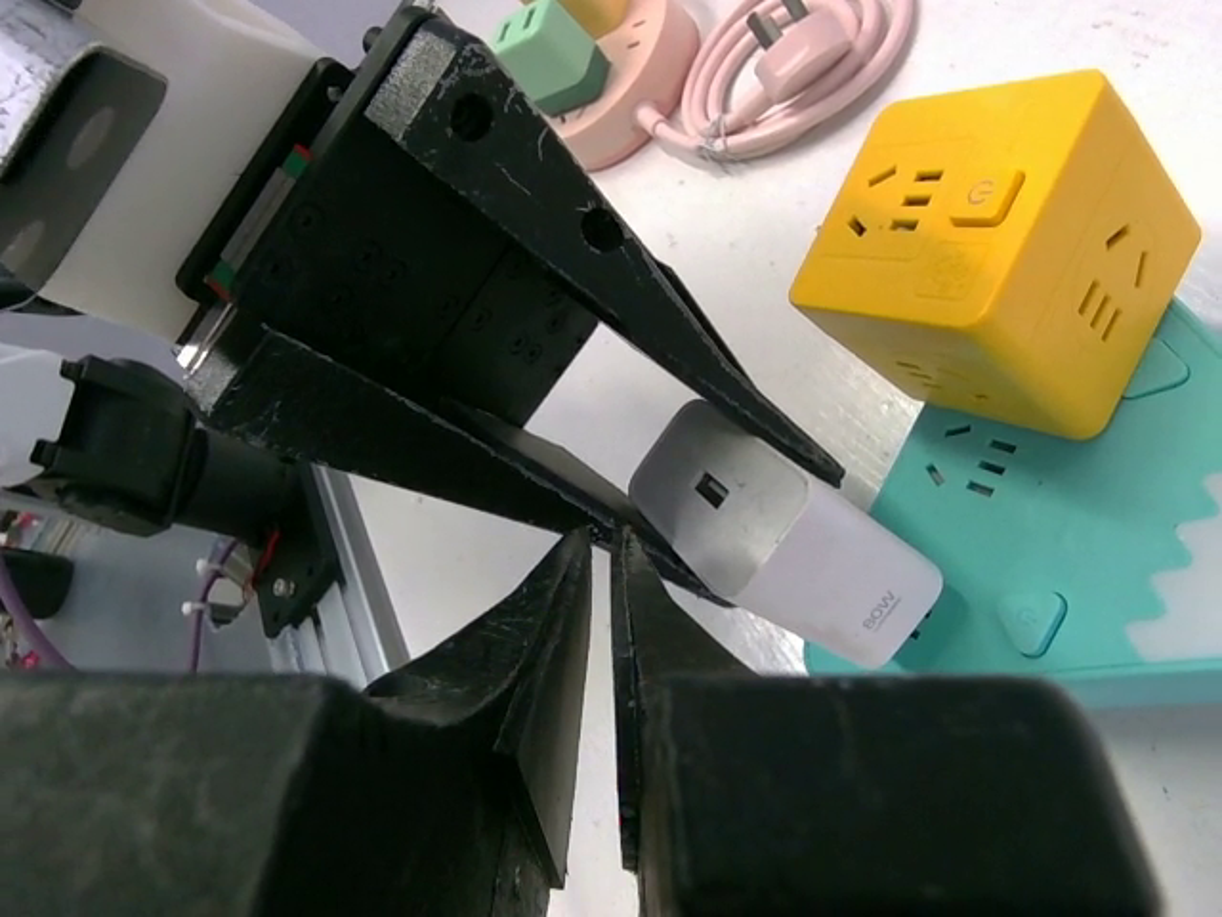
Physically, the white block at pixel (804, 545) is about 3 in in length.
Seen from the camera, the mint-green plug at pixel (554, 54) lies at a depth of 14 in.
